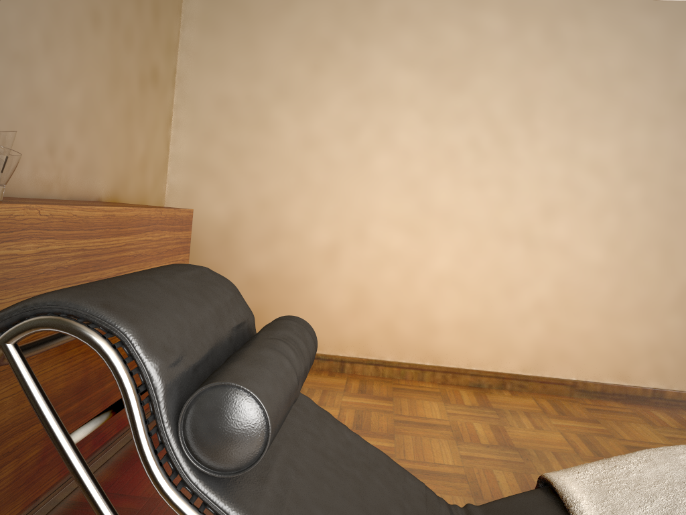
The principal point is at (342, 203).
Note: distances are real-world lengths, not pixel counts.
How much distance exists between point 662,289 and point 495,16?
6.03ft

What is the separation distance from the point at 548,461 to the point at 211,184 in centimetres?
231

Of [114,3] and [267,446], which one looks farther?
[114,3]

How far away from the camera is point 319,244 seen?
351 cm

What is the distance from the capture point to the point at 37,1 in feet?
7.12

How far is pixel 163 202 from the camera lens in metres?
3.56

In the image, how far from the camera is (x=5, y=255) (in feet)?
4.63

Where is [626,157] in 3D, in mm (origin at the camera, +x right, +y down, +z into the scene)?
(1629, -265, 3397)

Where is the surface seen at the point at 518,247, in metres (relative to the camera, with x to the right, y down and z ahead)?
(1.02, 0.25, 3.43)

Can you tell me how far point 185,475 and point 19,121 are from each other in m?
1.75

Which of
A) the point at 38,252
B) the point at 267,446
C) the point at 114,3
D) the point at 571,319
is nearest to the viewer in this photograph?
the point at 267,446

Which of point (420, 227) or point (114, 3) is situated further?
point (420, 227)

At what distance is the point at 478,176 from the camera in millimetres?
3454

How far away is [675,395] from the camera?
335cm

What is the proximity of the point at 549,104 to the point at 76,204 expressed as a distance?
2.63 metres

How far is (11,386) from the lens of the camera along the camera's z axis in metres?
1.47

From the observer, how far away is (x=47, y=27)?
7.36 ft

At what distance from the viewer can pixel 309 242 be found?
3516 millimetres

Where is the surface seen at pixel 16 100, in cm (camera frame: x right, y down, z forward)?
(-116, -37, 209)

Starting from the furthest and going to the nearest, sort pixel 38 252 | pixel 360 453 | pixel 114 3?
pixel 114 3 > pixel 38 252 > pixel 360 453

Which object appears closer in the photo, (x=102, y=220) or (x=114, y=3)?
(x=102, y=220)

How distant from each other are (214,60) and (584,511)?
122 inches

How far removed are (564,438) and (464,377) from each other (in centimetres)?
79
